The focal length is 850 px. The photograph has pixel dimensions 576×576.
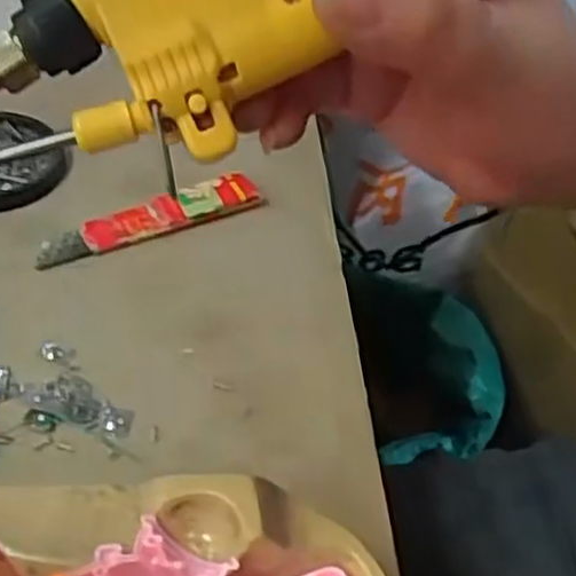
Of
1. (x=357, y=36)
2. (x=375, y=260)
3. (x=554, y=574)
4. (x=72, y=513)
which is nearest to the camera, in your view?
(x=357, y=36)

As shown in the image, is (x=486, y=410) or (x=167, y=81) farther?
(x=486, y=410)

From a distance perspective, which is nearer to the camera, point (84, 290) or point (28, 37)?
point (28, 37)

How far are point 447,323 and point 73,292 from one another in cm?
52.5

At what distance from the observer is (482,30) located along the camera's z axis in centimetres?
19.6

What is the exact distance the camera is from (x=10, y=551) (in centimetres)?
22.4

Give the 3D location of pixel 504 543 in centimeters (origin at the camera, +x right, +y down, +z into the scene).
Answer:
(9.0, 10.6, 34.9)

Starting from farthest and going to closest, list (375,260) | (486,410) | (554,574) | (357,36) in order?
1. (375,260)
2. (486,410)
3. (554,574)
4. (357,36)

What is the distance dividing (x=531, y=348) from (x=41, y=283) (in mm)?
611

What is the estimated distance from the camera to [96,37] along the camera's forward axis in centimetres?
19.2

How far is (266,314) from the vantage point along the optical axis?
377 mm

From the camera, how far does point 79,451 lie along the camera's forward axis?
0.997 feet

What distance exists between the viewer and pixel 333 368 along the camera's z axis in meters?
0.345

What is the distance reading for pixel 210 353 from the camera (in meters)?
0.343

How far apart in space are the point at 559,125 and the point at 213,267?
0.205 m

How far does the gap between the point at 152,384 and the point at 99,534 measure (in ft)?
0.348

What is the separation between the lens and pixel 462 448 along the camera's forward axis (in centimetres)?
75.6

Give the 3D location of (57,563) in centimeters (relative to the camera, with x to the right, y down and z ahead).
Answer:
(-6.0, 7.2, 22.3)

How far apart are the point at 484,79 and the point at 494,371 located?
621mm

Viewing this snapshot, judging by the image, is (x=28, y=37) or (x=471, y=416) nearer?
(x=28, y=37)

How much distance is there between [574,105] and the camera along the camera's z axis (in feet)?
0.717

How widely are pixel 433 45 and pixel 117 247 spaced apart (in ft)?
0.730

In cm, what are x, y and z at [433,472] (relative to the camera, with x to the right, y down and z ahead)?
(6.8, 8.7, 39.6)
